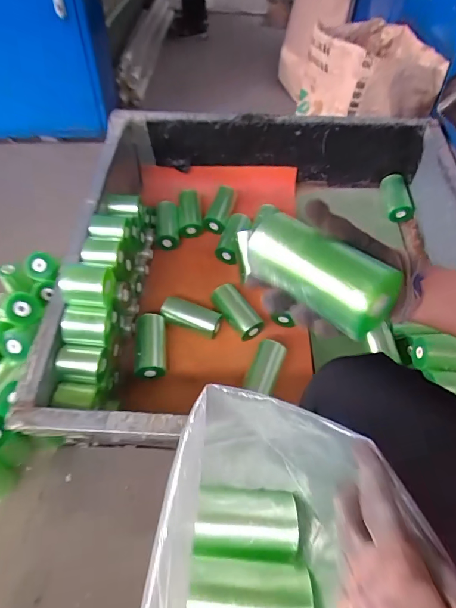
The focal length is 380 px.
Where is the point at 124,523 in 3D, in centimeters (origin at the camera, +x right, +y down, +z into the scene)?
(-16.8, 35.6, 62.5)

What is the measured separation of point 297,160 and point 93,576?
992 millimetres

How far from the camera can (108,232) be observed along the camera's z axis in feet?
2.469

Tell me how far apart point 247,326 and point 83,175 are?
1.170 metres

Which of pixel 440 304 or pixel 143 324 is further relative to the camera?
pixel 143 324

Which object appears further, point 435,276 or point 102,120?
point 102,120

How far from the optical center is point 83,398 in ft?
2.045

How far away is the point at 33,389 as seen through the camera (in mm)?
565

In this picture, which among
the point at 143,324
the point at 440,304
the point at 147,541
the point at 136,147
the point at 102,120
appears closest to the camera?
the point at 440,304

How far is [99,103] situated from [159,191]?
1.503 ft

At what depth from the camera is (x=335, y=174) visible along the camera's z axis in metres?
1.063

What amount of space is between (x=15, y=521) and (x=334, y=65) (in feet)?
3.952

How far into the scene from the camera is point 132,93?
1696mm

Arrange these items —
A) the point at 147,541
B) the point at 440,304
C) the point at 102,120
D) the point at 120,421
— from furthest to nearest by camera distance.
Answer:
the point at 102,120
the point at 147,541
the point at 120,421
the point at 440,304

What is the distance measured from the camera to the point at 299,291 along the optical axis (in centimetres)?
31.7

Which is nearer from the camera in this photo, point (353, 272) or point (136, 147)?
point (353, 272)

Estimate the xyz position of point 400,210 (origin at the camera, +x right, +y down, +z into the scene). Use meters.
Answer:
(0.445, -0.241, 0.992)

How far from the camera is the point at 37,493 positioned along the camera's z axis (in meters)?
0.654

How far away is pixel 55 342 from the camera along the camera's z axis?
61.6cm

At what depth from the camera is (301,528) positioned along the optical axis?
0.403 meters

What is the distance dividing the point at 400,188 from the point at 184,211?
0.576 m

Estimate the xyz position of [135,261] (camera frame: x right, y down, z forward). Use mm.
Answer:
(-208, -95, 864)

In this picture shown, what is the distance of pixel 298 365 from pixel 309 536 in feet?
1.453
